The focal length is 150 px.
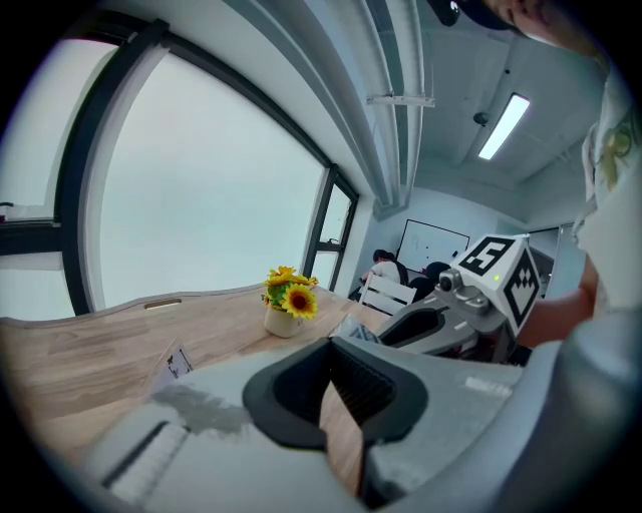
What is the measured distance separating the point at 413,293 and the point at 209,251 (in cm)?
130.7

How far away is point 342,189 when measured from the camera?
1.786 m

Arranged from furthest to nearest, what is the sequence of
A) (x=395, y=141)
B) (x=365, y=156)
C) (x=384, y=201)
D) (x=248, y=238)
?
(x=384, y=201), (x=365, y=156), (x=395, y=141), (x=248, y=238)

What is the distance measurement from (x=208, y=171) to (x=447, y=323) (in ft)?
3.276

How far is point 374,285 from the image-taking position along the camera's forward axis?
110.2 centimetres

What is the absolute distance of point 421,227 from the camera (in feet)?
7.794

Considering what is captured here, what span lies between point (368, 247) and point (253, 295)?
98.53 inches

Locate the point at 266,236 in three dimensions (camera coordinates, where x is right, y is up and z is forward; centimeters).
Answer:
(-42.7, 15.4, 108.9)

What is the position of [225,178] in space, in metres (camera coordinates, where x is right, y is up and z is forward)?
(-0.541, 0.436, 0.696)

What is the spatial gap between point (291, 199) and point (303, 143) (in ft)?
1.554

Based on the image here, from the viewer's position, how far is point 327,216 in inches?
69.08

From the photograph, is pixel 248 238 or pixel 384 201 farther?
pixel 384 201

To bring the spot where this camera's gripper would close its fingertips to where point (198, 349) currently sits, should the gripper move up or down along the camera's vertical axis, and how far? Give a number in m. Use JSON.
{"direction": "down", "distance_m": 0.150}

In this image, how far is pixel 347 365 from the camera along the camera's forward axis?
0.260 feet

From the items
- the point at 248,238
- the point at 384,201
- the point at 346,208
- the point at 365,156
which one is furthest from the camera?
the point at 384,201

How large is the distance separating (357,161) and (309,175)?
0.472 metres

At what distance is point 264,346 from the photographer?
332 mm

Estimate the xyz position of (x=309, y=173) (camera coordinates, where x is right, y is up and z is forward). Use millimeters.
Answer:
(-124, 763, 1270)

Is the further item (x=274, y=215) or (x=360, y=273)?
(x=360, y=273)

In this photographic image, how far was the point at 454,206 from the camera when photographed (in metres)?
2.231

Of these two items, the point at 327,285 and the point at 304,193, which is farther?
the point at 327,285

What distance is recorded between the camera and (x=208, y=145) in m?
0.547

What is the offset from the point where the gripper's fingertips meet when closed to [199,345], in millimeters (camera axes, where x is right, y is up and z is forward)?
(-291, -148, 148)

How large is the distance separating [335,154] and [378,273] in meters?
1.240

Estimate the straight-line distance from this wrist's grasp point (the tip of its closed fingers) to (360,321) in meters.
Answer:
0.532

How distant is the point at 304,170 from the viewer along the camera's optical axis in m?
1.207

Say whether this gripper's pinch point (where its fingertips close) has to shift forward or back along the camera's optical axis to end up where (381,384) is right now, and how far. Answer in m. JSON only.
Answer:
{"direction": "back", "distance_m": 0.058}
